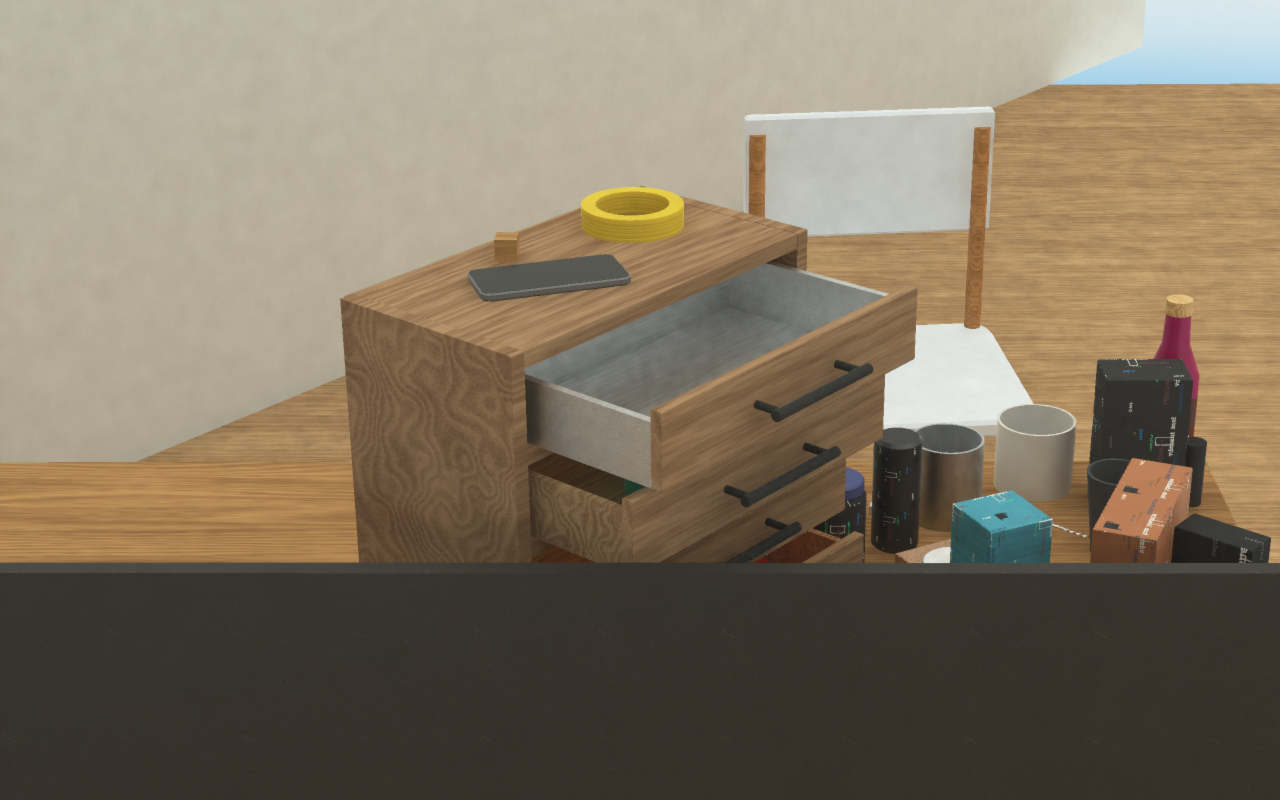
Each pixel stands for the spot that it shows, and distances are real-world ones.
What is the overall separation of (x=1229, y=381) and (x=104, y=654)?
3.30m

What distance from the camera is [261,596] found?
1968mm

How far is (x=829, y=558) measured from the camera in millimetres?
2263

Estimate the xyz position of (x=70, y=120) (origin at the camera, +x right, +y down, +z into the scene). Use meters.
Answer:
(-1.065, -0.523, 4.136)

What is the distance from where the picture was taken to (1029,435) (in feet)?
8.34

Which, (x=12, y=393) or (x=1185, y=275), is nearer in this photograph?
(x=12, y=393)

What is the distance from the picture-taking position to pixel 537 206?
17.088ft

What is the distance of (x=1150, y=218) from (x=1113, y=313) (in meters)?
0.70

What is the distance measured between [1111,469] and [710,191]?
131.22 inches

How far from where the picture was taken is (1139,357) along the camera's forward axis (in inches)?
192.93

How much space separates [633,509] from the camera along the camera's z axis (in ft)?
6.41

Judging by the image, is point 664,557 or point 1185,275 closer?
point 664,557

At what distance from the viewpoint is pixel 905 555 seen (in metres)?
2.39

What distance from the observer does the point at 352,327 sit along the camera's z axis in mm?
2093

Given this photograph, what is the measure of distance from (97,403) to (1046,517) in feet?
8.81

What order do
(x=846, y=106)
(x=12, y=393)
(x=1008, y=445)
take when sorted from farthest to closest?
(x=846, y=106) > (x=12, y=393) > (x=1008, y=445)

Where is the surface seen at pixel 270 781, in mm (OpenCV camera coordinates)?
(-342, 353, 2046)

